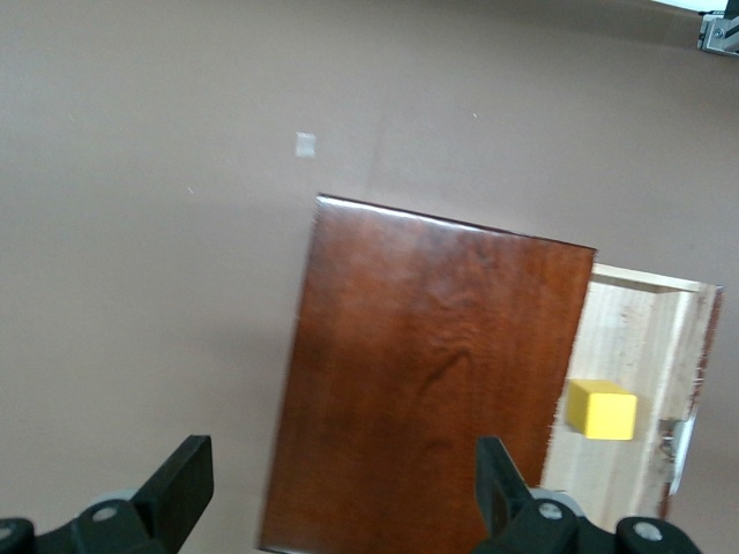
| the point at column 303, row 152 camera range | 0.596 m. |
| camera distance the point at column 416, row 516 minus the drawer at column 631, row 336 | -0.079 m. |
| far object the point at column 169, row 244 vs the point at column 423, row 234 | The point at column 169, row 244. |
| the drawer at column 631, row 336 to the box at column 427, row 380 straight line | 0.259 m. |
